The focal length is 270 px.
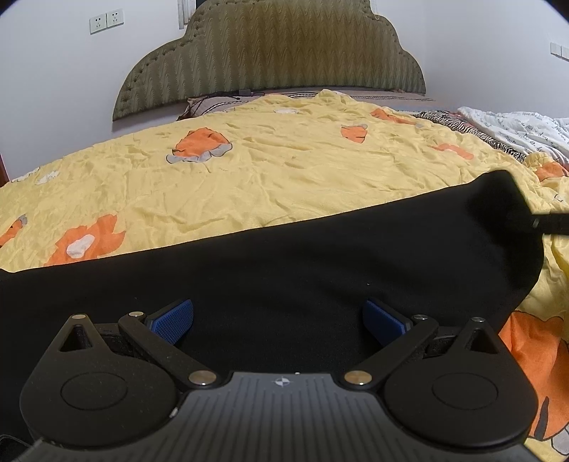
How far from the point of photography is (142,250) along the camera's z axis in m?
0.187

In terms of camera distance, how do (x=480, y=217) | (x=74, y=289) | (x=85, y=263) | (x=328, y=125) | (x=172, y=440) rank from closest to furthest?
(x=172, y=440), (x=74, y=289), (x=85, y=263), (x=480, y=217), (x=328, y=125)

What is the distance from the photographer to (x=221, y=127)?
0.484 m

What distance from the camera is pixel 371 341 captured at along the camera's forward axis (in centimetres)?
11.8

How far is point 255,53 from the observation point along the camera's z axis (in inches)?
42.74

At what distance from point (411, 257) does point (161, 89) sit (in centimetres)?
127.9

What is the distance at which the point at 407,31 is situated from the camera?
4.295 feet

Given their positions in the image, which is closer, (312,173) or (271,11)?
(312,173)

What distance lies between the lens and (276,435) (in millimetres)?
42

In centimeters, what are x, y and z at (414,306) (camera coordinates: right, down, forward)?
(7.5, 3.8, 13.3)

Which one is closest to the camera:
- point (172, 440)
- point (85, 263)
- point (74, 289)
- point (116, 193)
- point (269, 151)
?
point (172, 440)

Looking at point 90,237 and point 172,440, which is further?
point 90,237

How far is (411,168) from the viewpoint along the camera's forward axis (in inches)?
11.40

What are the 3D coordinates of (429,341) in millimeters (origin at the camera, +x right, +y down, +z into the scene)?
(52, 36, 78)

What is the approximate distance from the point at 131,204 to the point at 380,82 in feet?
5.927

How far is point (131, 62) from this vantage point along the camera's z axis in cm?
88.3

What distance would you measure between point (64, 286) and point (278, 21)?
4.784ft

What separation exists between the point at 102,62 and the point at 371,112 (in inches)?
47.15

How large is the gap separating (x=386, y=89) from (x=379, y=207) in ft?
5.814

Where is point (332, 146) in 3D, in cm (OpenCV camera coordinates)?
(7.3, -13.2, 35.9)

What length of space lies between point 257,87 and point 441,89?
1428 mm

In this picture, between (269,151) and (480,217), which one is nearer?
(480,217)

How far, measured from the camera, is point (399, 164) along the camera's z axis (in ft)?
0.998
